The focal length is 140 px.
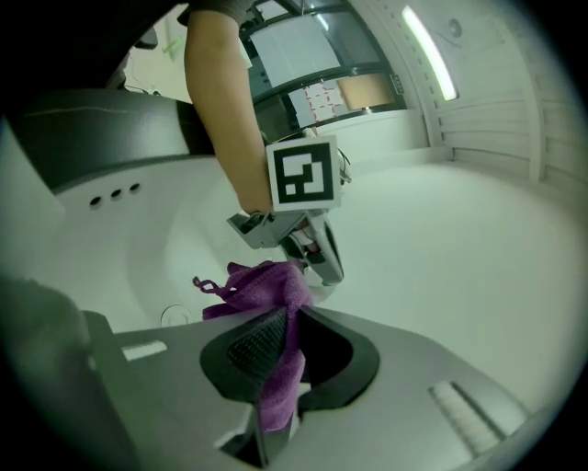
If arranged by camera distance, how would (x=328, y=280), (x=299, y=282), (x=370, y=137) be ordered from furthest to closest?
1. (x=370, y=137)
2. (x=328, y=280)
3. (x=299, y=282)

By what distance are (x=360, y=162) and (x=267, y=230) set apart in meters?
2.03

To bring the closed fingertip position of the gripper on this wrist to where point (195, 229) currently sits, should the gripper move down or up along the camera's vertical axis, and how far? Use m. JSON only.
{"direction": "up", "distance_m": 0.063}

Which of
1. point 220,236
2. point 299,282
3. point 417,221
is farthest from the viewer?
point 417,221

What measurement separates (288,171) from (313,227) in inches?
2.52

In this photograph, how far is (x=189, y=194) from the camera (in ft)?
0.72

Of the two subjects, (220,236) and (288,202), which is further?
(220,236)

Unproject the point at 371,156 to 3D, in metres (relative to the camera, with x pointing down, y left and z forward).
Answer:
(-1.143, -1.121, 1.723)

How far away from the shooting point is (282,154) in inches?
4.74

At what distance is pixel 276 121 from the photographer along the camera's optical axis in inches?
81.13

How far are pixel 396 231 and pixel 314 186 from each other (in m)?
0.57

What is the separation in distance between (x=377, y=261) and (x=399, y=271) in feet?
0.27

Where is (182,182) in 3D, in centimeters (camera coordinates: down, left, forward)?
(-9.7, 21.0, 20.7)

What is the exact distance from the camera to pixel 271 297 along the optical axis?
0.11 meters

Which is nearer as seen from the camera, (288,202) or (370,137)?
(288,202)

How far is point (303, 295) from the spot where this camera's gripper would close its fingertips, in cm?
1.5

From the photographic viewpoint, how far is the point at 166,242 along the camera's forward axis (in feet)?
0.60

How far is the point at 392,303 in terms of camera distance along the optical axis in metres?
0.28

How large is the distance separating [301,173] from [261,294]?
11.4cm

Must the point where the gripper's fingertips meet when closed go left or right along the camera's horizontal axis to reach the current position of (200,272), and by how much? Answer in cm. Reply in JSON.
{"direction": "left", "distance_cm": 17.1}

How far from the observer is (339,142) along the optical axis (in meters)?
1.76

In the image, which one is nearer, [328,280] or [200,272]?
[328,280]

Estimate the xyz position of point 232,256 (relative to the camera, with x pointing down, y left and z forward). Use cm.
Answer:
(4.8, 13.9, 29.2)

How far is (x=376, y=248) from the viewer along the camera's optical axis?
474mm

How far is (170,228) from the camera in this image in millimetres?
189

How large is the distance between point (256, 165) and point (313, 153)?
0.07 m

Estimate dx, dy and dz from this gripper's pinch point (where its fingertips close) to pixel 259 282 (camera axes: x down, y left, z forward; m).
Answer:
(-0.012, 0.023, 0.006)
